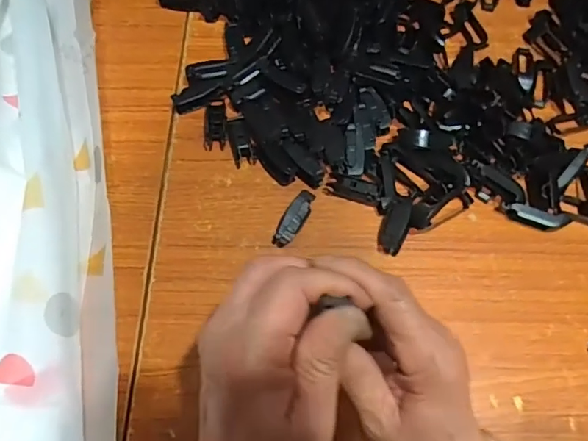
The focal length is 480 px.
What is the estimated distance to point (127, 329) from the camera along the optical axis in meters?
0.367

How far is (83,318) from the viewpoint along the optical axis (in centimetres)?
36.5

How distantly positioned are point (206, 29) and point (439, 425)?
422mm

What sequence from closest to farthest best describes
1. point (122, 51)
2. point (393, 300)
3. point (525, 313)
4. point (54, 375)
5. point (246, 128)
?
point (393, 300), point (54, 375), point (525, 313), point (246, 128), point (122, 51)

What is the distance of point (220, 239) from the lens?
0.401 metres

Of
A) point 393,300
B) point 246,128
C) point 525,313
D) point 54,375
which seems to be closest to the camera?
point 393,300

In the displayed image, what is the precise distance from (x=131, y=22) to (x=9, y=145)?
174 mm

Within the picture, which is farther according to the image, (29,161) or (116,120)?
(116,120)

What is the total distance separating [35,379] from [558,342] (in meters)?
0.376

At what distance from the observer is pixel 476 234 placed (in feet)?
1.340

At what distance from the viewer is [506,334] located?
370 millimetres

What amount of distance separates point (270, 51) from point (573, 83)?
0.904ft

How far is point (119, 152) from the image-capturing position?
433 millimetres

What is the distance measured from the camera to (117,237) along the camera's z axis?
0.400 m

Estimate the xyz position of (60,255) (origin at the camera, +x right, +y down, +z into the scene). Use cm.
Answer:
(-17.5, 2.6, 36.4)

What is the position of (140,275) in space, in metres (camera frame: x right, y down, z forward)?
(-0.123, 0.044, 0.388)

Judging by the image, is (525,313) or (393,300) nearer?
(393,300)

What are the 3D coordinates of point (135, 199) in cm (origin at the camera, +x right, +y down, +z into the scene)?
(-13.6, -1.8, 41.6)

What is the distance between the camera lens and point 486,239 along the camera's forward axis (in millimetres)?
406

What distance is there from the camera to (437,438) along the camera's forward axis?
241mm

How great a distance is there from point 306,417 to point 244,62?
13.27 inches

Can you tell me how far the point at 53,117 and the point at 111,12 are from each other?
154 mm

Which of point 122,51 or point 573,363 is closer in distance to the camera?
point 573,363
